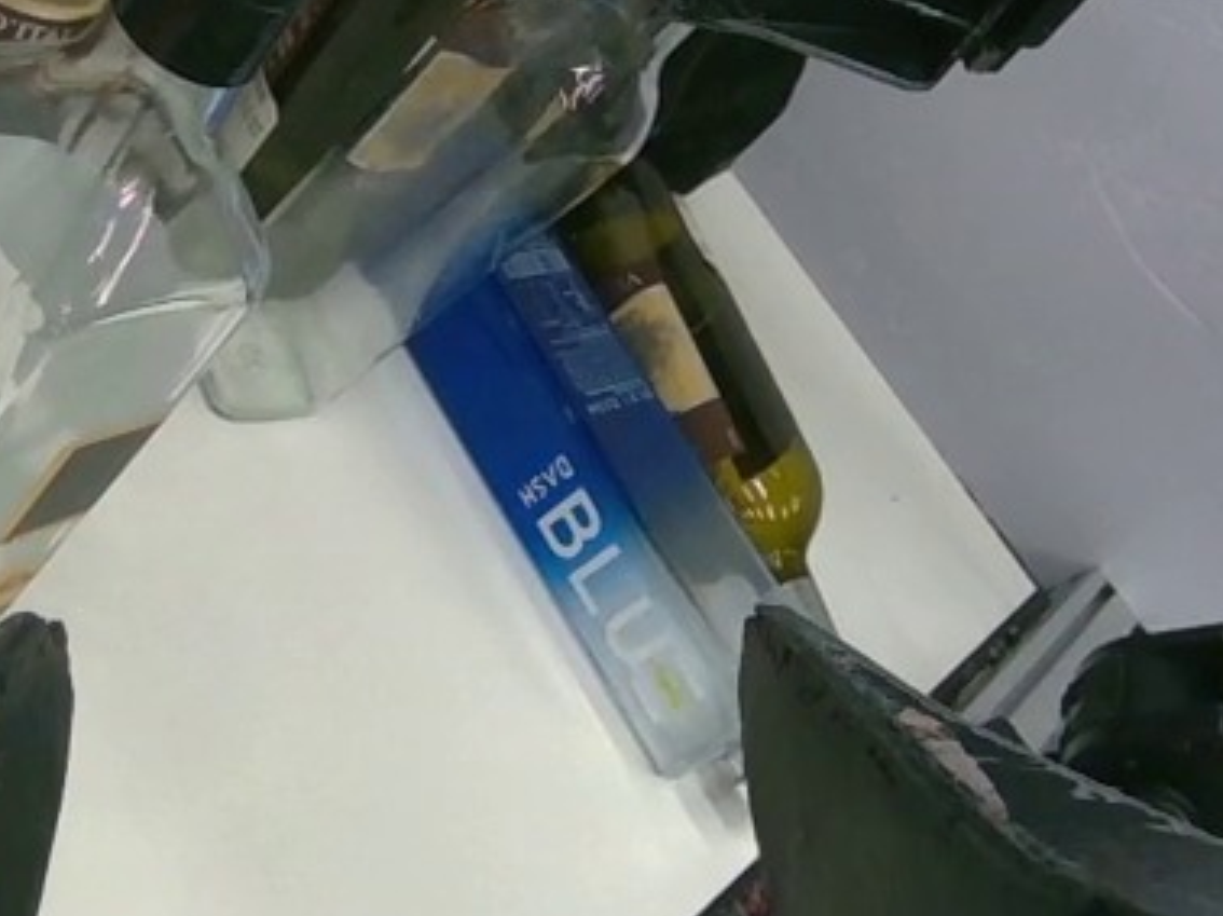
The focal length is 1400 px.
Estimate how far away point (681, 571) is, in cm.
53.5
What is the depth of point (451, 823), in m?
0.482
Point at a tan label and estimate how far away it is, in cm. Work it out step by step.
Pixel: (648, 318)
Opposite edges: (636, 292), (718, 457)
Size in pixels = √((718 - 636)² + (457 - 292)²) = 184 px
Actual size ≈ 8.2 cm
Distance = focal length × actual size / size in pixels = 1400 × 8.2 / 184 = 62.4 cm
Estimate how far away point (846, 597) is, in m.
0.692
